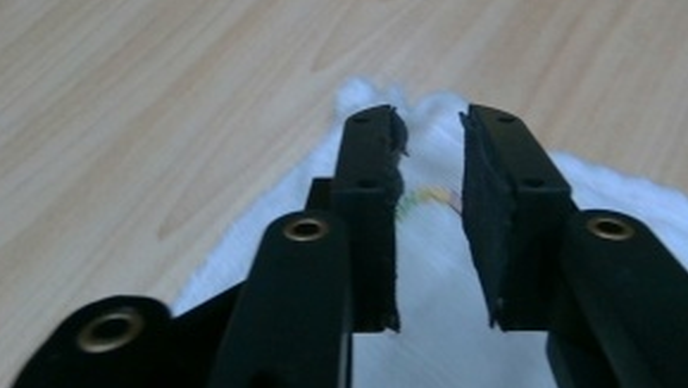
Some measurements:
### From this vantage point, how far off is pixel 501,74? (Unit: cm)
17.0

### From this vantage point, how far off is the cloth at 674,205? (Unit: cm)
14.1

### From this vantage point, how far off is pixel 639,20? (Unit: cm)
16.9

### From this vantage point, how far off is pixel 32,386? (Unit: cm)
5.9

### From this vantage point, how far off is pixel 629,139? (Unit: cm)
15.3

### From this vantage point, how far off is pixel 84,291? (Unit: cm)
16.5

